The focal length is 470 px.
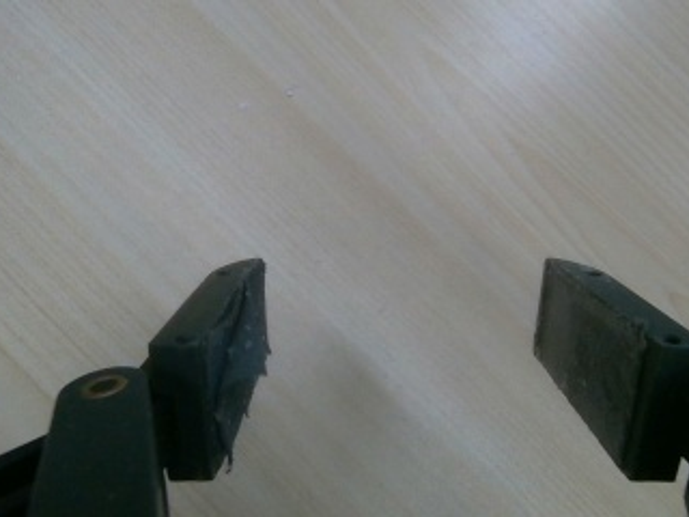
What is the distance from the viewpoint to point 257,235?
16.3cm

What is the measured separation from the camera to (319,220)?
0.552 feet

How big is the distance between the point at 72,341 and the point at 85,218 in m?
0.039

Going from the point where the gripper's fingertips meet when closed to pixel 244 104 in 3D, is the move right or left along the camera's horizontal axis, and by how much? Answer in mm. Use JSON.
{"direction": "left", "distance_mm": 49}

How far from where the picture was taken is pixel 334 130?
17.6cm

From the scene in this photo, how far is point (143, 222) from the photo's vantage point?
0.158 m

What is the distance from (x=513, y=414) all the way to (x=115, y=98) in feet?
0.590

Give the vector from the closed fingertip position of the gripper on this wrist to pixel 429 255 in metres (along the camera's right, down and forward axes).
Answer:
(0.019, -0.008, 0.061)

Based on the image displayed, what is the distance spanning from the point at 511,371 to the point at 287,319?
8.4 cm

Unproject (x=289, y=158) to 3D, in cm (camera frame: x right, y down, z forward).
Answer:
(-2.0, -3.6, 17.1)

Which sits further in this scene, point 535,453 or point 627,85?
point 627,85

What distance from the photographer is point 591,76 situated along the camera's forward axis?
0.654ft

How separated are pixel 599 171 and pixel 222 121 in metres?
0.153

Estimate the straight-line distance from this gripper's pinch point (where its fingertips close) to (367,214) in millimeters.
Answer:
64

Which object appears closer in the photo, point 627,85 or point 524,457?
point 524,457

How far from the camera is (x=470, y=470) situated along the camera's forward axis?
16.1 cm

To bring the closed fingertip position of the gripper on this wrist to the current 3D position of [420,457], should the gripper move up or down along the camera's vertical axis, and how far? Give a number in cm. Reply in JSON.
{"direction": "down", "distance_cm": 6.2}

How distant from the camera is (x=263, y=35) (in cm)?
17.9

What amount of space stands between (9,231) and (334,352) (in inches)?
4.35

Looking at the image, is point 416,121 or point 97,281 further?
point 416,121

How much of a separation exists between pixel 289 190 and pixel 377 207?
0.108 feet

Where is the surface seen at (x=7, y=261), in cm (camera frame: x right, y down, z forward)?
(-10.5, 0.1, 14.8)

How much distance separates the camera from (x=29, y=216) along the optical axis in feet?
0.497

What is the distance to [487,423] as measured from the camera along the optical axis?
16.5cm

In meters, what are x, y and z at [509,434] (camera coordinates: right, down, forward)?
(0.059, 0.063, 0.165)
